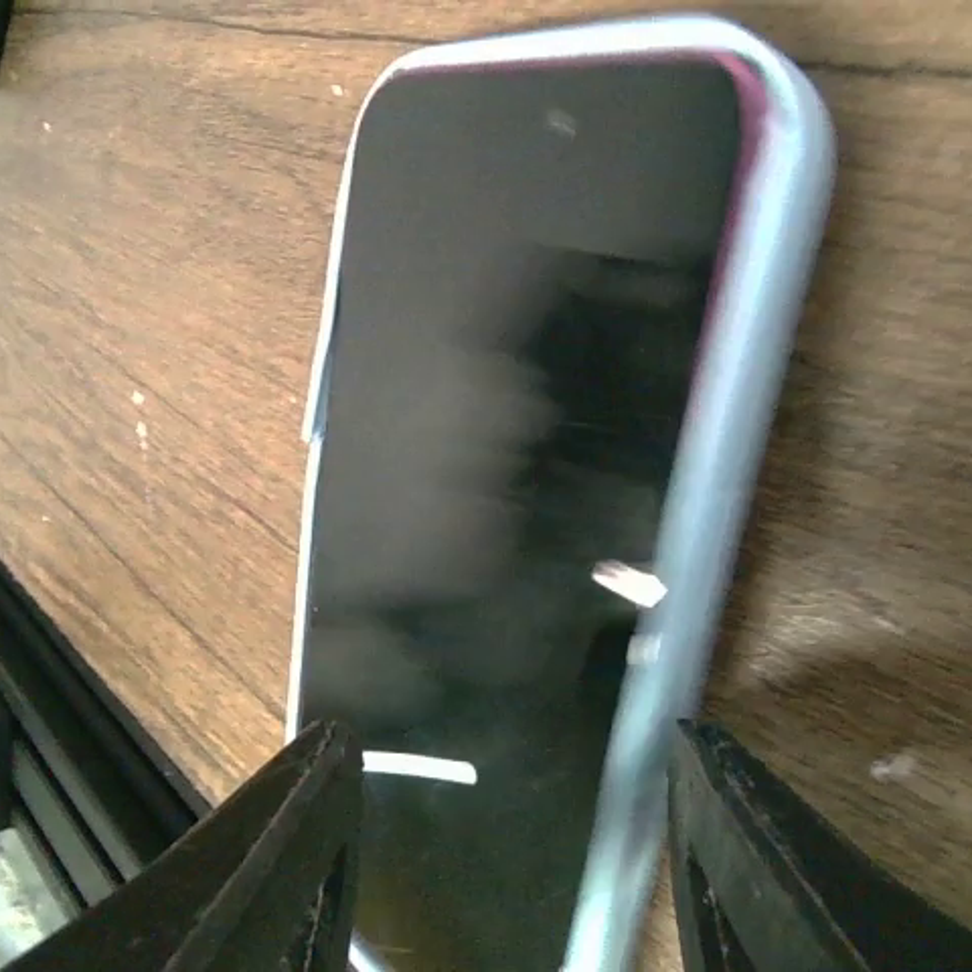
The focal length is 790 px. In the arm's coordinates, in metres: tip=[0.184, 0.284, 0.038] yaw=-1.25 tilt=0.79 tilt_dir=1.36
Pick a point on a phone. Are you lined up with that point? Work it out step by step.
Phone: at (580, 213)
Going straight down, the gripper lands at: (567, 745)
Gap right in the picture ≈ 0.002 m
Gap up in the picture ≈ 0.068 m
Picture right, in the arm's axes = (cos(yaw), sin(yaw)) = (cos(-1.25), sin(-1.25)) = (0.315, -0.949)
Picture up, in the arm's axes = (-sin(yaw), cos(yaw)) = (0.949, 0.315)
Move = gap right × picture right + gap up × picture up = 0.002 × (0.315, -0.949) + 0.068 × (0.949, 0.315) = (0.065, 0.020) m
Target = tip + move = (0.184, 0.284) + (0.065, 0.020) = (0.249, 0.304) m
Length of the move = √(0.065² + 0.020²) = 0.068 m
Lined up (within 0.02 m)? 0.068 ≥ 0.02, so no
